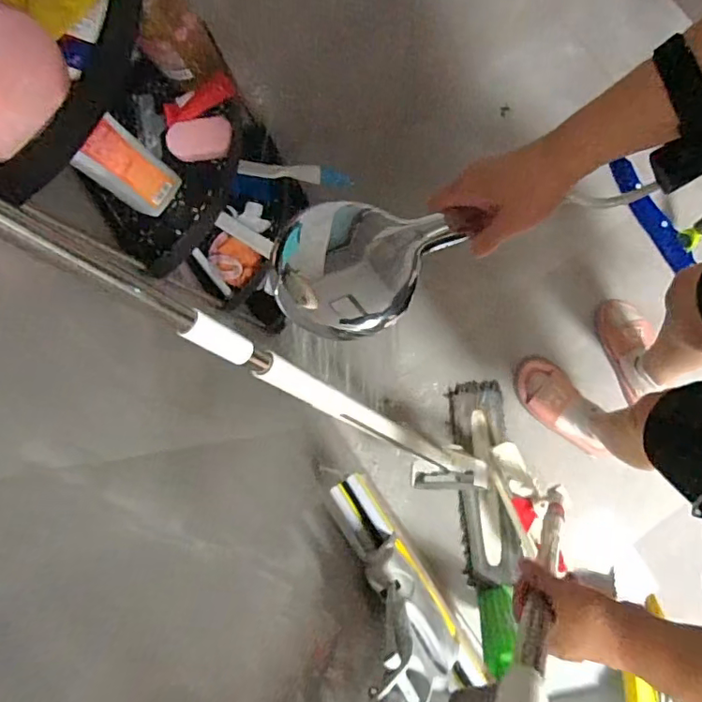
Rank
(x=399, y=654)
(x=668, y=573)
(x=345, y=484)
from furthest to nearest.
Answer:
(x=668, y=573) > (x=345, y=484) > (x=399, y=654)

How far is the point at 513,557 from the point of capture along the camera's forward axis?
117.9 cm

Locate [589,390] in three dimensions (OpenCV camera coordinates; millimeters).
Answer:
(583, 97, 1228)

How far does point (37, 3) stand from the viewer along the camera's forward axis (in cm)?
46.8

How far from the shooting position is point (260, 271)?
1.033m

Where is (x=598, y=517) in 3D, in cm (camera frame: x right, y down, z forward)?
(58.7, 39.5, 119.9)

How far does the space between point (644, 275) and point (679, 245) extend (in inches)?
4.17

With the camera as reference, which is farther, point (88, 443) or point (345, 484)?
point (345, 484)

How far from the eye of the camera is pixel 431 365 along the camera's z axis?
1286 millimetres

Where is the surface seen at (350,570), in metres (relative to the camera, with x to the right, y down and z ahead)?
(0.003, 0.307, 0.752)

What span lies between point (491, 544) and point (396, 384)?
427mm

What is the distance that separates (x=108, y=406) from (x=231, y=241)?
25.42 inches

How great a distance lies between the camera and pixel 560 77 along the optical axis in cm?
141.6

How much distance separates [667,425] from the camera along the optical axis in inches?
25.22

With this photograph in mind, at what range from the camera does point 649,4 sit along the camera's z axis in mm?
1367

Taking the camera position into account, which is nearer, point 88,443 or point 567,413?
point 88,443

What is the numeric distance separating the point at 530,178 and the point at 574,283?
0.968 metres

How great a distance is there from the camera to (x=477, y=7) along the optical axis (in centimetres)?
130.4

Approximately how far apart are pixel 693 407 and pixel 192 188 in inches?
28.82

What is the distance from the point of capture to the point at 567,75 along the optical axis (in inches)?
55.33

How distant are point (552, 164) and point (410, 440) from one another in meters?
0.521

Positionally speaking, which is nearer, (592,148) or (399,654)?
(592,148)

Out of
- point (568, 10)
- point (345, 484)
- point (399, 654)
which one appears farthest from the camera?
point (568, 10)
